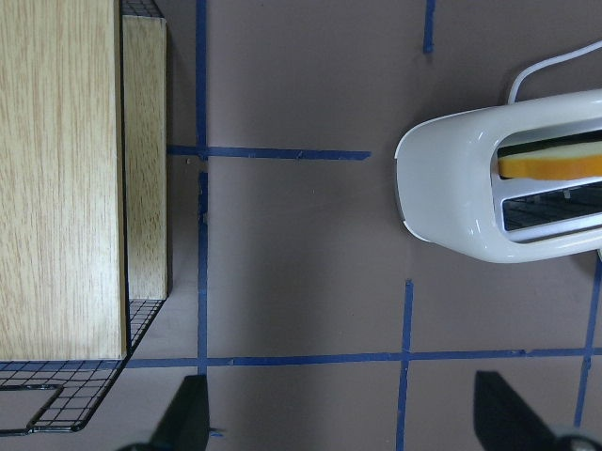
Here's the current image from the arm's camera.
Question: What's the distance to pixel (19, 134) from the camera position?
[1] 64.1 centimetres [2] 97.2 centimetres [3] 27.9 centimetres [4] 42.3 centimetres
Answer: 3

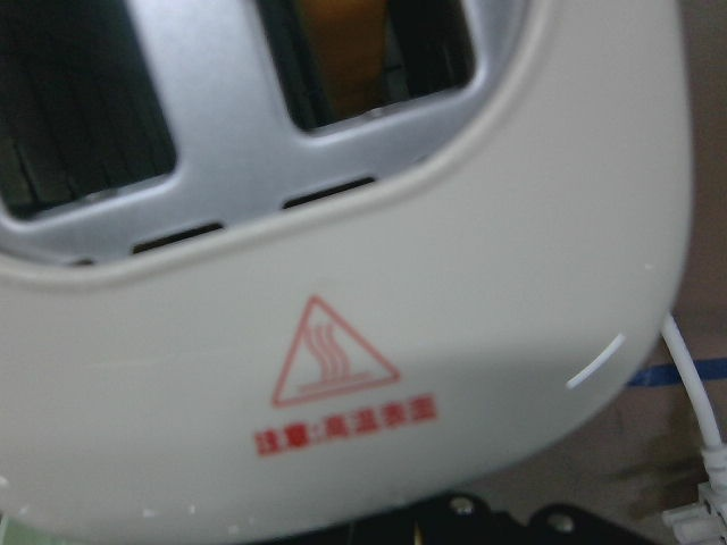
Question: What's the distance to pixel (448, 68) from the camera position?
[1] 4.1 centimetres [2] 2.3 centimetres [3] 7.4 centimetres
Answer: 3

